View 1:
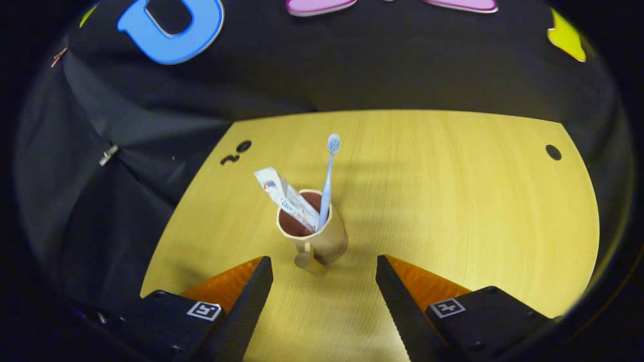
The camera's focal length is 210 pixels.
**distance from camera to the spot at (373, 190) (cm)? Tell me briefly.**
Looks like 38.9 cm.

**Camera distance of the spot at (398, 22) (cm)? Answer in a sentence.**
The spot at (398, 22) sits about 23.0 cm away.

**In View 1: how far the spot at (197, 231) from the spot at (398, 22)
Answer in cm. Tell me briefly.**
~66.6 cm

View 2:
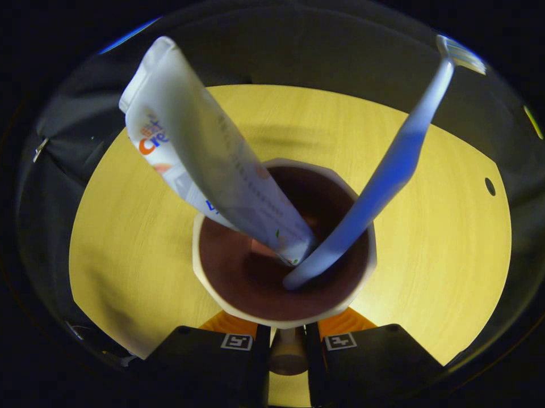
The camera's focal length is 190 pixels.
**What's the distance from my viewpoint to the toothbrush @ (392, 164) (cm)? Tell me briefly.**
4.2 cm, roughly.

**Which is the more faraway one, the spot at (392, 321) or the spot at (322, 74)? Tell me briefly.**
Probably the spot at (322, 74).

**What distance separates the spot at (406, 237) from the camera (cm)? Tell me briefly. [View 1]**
Estimated at 31.5 cm.

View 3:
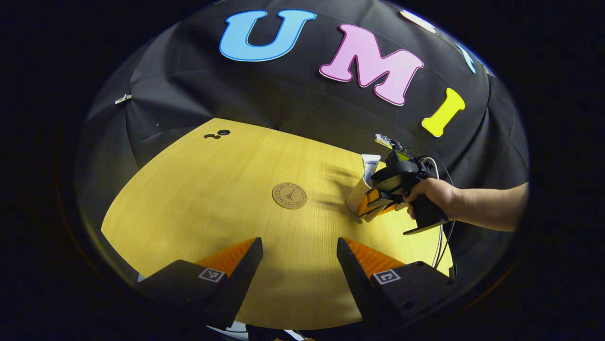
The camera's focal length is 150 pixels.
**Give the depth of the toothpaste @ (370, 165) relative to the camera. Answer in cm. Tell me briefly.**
About 33.3 cm from the camera.

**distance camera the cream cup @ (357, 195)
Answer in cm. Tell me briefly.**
Depth: 36.1 cm.

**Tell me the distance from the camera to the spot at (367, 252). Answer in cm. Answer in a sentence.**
Its depth is about 11.1 cm.

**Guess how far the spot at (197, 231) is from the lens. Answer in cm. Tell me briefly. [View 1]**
Roughly 44.8 cm from the viewpoint.

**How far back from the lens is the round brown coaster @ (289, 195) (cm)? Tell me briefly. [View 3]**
37.1 cm from the camera.

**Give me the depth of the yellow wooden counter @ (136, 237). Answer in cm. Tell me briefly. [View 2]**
23.0 cm from the camera.

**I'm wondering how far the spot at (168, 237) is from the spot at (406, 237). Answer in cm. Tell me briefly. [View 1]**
Straight line: 61.1 cm.

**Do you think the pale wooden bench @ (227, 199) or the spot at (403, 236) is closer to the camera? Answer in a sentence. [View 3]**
The pale wooden bench @ (227, 199) is closest.

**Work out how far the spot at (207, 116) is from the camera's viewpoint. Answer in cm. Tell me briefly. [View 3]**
About 55.8 cm from the camera.

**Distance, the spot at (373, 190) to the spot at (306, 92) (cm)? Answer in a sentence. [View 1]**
I get 30.5 cm.

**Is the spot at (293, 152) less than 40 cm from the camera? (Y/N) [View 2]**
Y

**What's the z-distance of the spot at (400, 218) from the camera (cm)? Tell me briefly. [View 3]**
Maybe 41.7 cm.

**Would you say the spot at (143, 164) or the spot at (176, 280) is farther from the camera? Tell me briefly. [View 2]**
The spot at (143, 164), by depth.

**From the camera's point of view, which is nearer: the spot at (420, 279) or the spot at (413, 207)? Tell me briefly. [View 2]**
The spot at (420, 279), it seems.

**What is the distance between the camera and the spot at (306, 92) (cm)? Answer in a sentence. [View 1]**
Its depth is about 45.9 cm.

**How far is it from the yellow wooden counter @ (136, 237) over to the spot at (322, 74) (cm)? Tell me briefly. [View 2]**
Around 45.8 cm.

